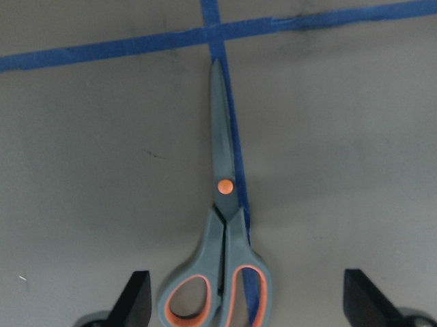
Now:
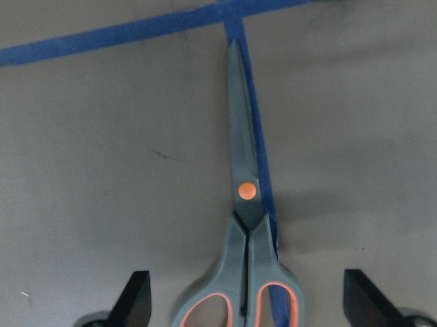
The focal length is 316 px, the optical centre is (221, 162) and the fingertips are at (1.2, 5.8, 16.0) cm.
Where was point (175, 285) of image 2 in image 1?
[161, 267]
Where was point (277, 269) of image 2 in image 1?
[249, 254]
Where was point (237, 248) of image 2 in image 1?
[216, 236]
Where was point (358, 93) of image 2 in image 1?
[318, 107]
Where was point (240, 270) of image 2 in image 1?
[218, 255]
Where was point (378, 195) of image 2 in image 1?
[333, 189]
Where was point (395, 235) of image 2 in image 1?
[347, 225]
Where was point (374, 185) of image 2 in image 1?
[330, 181]
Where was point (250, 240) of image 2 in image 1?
[227, 229]
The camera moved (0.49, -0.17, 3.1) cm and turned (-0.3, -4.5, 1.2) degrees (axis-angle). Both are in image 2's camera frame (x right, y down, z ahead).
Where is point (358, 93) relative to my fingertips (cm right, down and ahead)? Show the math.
Same point in image 1: (318, 107)
Lens distortion: small
With the camera's turn undone = (318, 107) rotated by (0.3, 4.5, -1.2) degrees = (345, 101)
Shift in x = 345 - 358 = -13 px
Pixels from centre = 345 - 221 = 124 px
Depth = (focal length * move right - pixels from centre * move ahead) / shift = (316 * 0.49 - 124 * 3.1) / (-13) = (154.84 - 384.4) / (-13) = -229.56 / (-13) = 17.7 cm
Right of the camera = (x - centre x) * depth / focal length = (358 - 221) * 17.7 / 316 = 7.7 cm
Down from the camera = (y - centre y) * depth / focal length = (93 - 162) * 17.7 / 316 = -3.9 cm
Offset = (right, down, depth) - fingertips = (7.7, -3.9, 17.7) - (1.2, 5.8, 16.0) = (6.5, -9.7, 1.7) cm
Between the fingers? no
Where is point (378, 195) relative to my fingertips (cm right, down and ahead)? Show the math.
Same point in image 1: (333, 189)
Lens distortion: small
With the camera's turn undone = (333, 189) rotated by (0.3, 4.5, -1.2) degrees = (362, 185)
Shift in x = 362 - 378 = -16 px
Pixels from centre = 362 - 221 = 141 px
Depth = (focal length * move right - pixels from centre * move ahead) / shift = (316 * 0.49 - 141 * 3.1) / (-16) = (154.84 - 437.1) / (-16) = -282.26 / (-16) = 17.6 cm
Right of the camera = (x - centre x) * depth / focal length = (378 - 221) * 17.6 / 316 = 8.7 cm
Down from the camera = (y - centre y) * depth / focal length = (195 - 162) * 17.6 / 316 = 1.8 cm
Offset = (right, down, depth) - fingertips = (8.7, 1.8, 17.6) - (1.2, 5.8, 16.0) = (7.5, -4.0, 1.6) cm
Between the fingers? no
